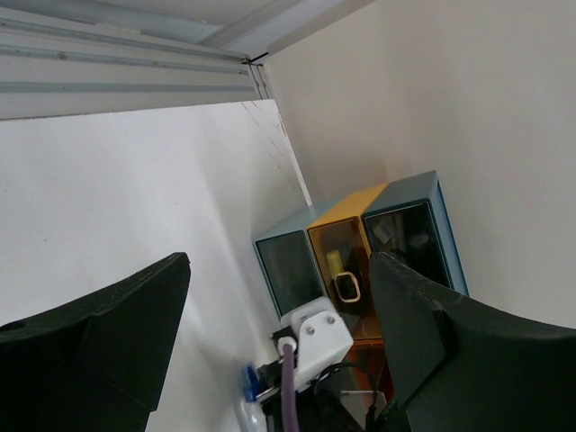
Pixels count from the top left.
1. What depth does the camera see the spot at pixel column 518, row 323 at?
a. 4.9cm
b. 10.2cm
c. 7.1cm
c.
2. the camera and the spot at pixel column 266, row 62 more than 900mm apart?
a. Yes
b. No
b.
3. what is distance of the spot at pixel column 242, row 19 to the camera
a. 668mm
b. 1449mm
a.
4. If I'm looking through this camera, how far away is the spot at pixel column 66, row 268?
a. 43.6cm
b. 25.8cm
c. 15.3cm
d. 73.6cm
b.
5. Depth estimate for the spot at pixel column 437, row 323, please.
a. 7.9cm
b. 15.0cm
a.
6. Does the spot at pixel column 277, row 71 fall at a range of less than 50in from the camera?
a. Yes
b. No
a.
